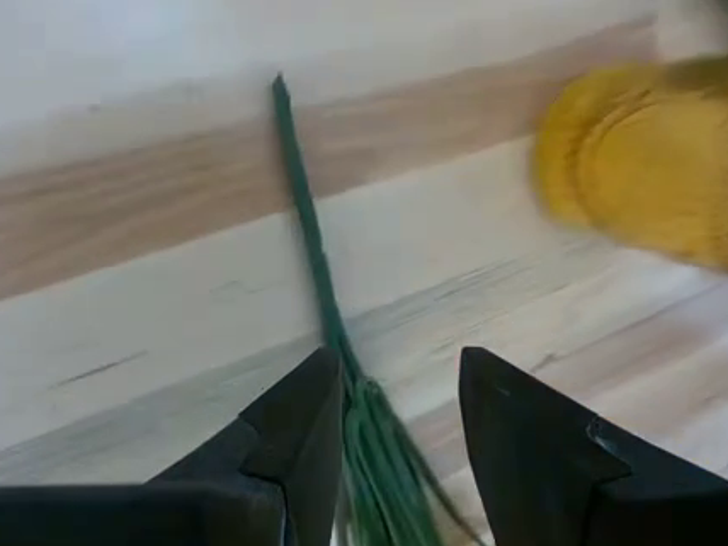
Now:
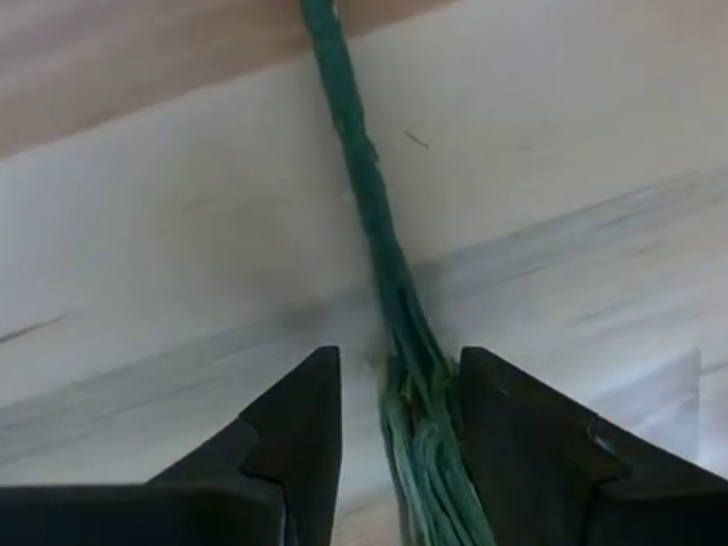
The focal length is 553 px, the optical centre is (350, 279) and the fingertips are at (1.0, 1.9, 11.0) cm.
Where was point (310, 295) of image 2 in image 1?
[283, 339]
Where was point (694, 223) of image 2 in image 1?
[489, 294]
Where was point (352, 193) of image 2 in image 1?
[313, 278]
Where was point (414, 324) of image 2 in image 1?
[346, 353]
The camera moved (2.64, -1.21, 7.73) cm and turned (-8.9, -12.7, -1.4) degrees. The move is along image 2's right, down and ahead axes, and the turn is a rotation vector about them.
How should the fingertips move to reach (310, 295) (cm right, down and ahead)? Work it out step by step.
Match in image 1: (283, 339)
Lens distortion: small
With the camera's turn undone = (283, 339) rotated by (8.9, 12.7, 1.4) degrees = (406, 252)
Parallax in x = 406 - 310 = 96 px
Pixels from centre = 406 - 350 = 56 px
Depth = (focal length * move right - pixels from centre * move ahead) / parallax = (553 * 2.64 - 56 * 7.73) / 96 = (1459.92 - 432.88) / 96 = 1027.04 / 96 = 10.7 cm
Right of the camera = (x - centre x) * depth / focal length = (310 - 350) * 10.7 / 553 = -0.8 cm
Down from the camera = (y - centre y) * depth / focal length = (295 - 279) * 10.7 / 553 = 0.3 cm
From the fingertips = (right, down, depth) - fingertips = (-0.8, 0.3, 10.7) - (1.0, 1.9, 11.0) = (-1.8, -1.6, -0.3) cm
Between the fingers? maybe
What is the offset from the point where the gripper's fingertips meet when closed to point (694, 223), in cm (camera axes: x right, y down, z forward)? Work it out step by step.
Match in image 1: (489, 294)
Lens distortion: small
With the camera's turn undone = (489, 294) rotated by (8.9, 12.7, 1.4) degrees = (632, 210)
Parallax in x = 632 - 694 = -62 px
Pixels from centre = 632 - 350 = 282 px
Depth = (focal length * move right - pixels from centre * move ahead) / parallax = (553 * 2.64 - 282 * 7.73) / (-62) = (1459.92 - 2179.86) / (-62) = -719.94 / (-62) = 11.6 cm
Right of the camera = (x - centre x) * depth / focal length = (694 - 350) * 11.6 / 553 = 7.2 cm
Down from the camera = (y - centre y) * depth / focal length = (223 - 279) * 11.6 / 553 = -1.2 cm
From the fingertips = (right, down, depth) - fingertips = (7.2, -1.2, 11.6) - (1.0, 1.9, 11.0) = (6.2, -3.1, 0.6) cm
Between the fingers? no
